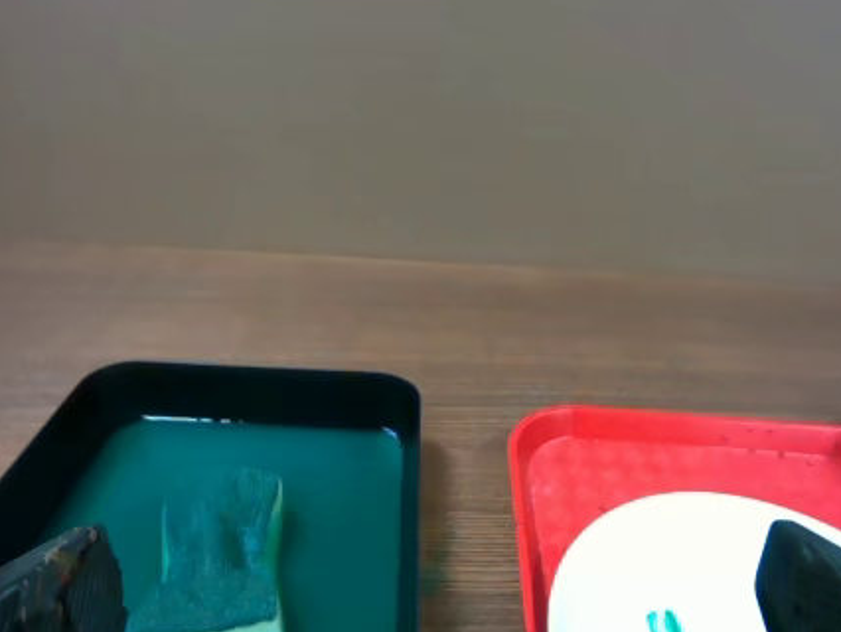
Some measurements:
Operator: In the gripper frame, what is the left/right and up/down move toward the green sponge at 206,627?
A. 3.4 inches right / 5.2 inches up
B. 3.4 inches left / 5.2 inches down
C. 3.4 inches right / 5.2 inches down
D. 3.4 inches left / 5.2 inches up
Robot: B. 3.4 inches left / 5.2 inches down
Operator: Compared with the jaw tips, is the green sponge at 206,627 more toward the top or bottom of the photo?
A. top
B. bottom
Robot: B. bottom
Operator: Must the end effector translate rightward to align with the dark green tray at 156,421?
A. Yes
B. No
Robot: B. No
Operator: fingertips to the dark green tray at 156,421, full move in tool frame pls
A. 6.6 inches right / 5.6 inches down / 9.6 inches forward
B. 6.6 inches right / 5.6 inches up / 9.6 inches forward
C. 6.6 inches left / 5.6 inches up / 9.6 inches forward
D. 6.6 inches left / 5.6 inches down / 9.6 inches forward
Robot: D. 6.6 inches left / 5.6 inches down / 9.6 inches forward
